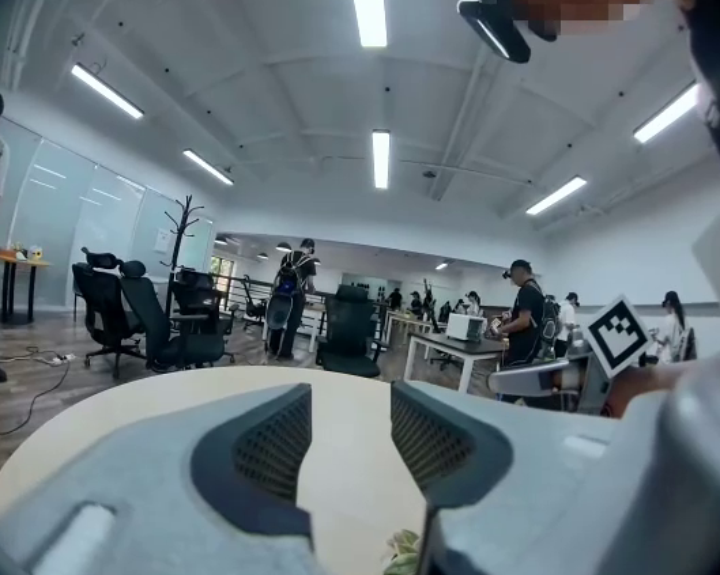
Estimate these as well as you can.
### what is distance of the surface at x=444, y=161 to the camera
I need it in meters.
The surface at x=444, y=161 appears at a camera distance of 2.88 m.

### what is distance of the surface at x=377, y=197 to the camera
I need it in meters.
The surface at x=377, y=197 appears at a camera distance of 4.26 m.

### what is distance of the surface at x=312, y=222 to the camera
I need it in meters.
The surface at x=312, y=222 appears at a camera distance of 4.37 m.

### what is distance of the surface at x=324, y=178 to the camera
I need it in meters.
The surface at x=324, y=178 appears at a camera distance of 4.39 m.

### what is distance of the surface at x=411, y=112 to the camera
I need it in meters.
The surface at x=411, y=112 appears at a camera distance of 2.30 m.

### what is distance of the surface at x=500, y=140 to the camera
I need it in meters.
The surface at x=500, y=140 appears at a camera distance of 2.26 m.

